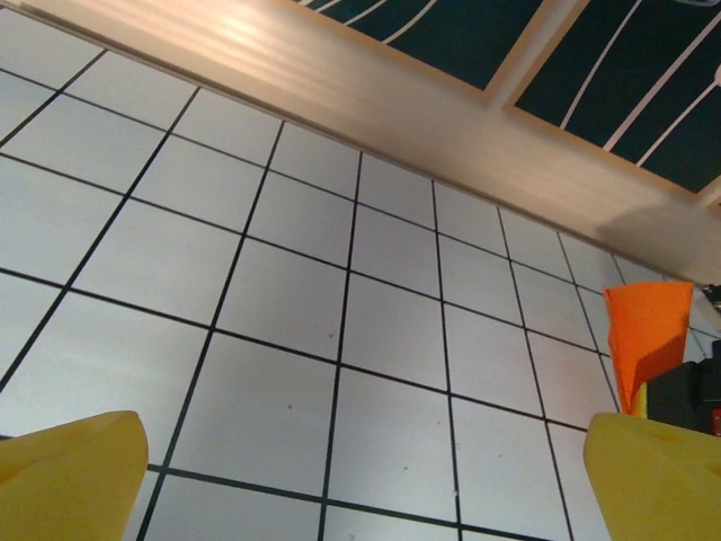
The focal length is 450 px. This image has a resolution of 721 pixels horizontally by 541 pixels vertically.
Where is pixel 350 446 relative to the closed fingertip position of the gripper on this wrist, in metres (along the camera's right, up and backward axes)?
(-0.007, -0.087, -0.217)

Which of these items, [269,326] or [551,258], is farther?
[551,258]

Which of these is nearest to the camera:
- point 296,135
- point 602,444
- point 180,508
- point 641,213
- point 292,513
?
point 602,444

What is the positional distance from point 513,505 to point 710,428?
0.142m

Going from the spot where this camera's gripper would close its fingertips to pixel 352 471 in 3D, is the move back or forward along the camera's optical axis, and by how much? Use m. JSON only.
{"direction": "forward", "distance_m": 0.206}

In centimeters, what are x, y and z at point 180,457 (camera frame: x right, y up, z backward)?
(-10.6, -11.0, -26.5)

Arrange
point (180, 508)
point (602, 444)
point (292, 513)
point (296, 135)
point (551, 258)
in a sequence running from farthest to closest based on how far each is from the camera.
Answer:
point (551, 258) → point (296, 135) → point (292, 513) → point (180, 508) → point (602, 444)

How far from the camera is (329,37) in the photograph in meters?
0.490

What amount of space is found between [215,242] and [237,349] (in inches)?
4.00

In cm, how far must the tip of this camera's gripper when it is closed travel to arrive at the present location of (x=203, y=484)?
21.1

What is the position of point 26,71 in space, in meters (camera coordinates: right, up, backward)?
(-0.308, 0.187, -0.409)

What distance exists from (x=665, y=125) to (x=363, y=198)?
0.391m

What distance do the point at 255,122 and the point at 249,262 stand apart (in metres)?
0.204

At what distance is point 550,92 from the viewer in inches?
20.61

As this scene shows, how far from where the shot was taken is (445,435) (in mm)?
346

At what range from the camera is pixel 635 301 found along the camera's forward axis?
1.272 ft

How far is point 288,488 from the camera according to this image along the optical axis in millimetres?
278

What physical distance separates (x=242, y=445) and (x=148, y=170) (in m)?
0.256

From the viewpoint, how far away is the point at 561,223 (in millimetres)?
651

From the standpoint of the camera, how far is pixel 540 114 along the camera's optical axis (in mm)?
542

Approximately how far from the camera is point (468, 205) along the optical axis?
569mm

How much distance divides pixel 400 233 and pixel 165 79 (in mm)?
308

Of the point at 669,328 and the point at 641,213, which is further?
the point at 641,213

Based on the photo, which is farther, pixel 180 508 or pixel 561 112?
pixel 561 112

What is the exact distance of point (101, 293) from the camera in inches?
12.11

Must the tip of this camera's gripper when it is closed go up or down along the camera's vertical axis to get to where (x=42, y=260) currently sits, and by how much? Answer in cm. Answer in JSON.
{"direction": "up", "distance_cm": 4.3}

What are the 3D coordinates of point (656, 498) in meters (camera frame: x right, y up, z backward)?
(0.050, -0.038, -0.074)
